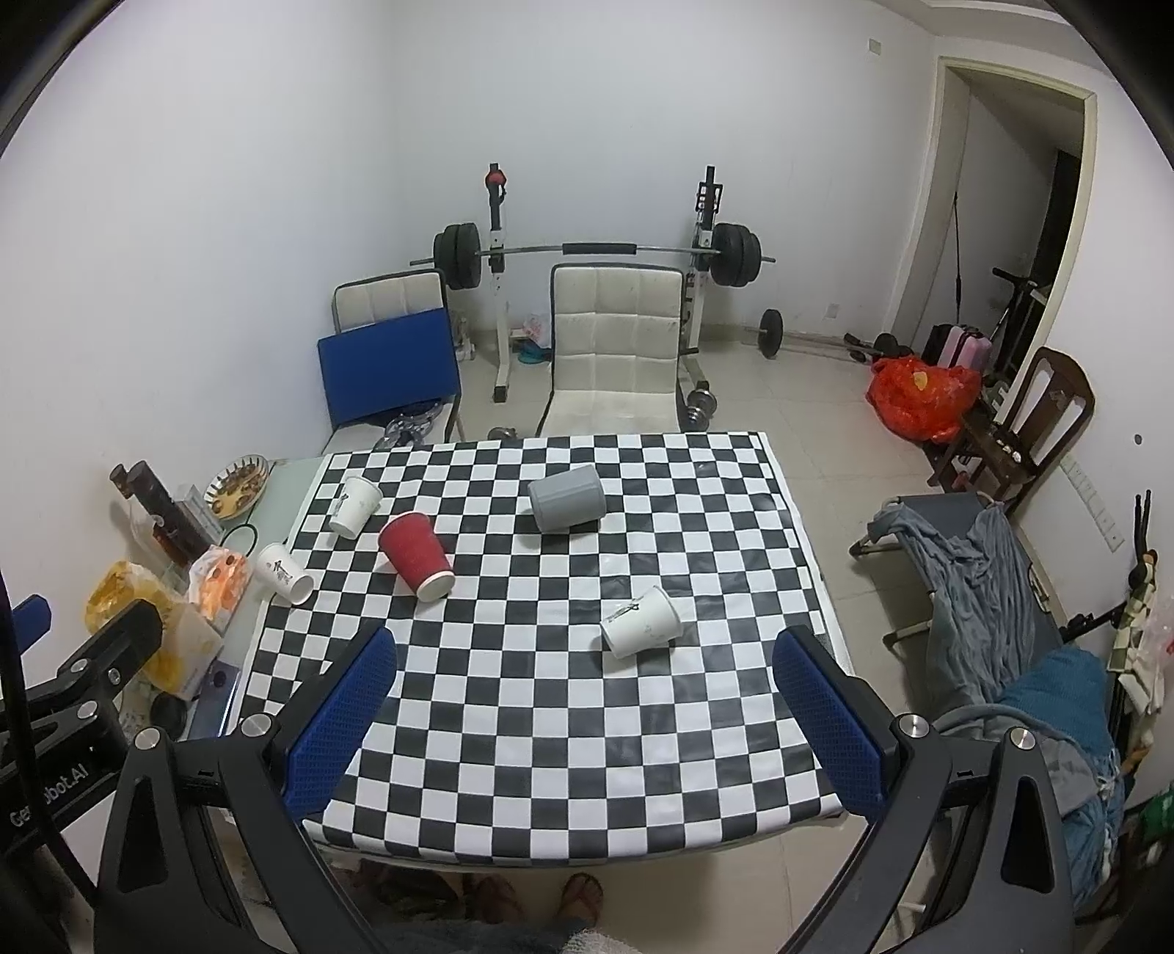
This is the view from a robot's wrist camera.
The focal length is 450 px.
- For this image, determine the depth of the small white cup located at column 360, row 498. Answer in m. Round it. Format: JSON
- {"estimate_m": 0.68}
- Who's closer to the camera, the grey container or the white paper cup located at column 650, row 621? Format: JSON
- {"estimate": "white paper cup"}
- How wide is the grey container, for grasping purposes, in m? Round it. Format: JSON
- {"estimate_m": 0.11}
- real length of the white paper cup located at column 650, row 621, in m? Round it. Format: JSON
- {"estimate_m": 0.09}
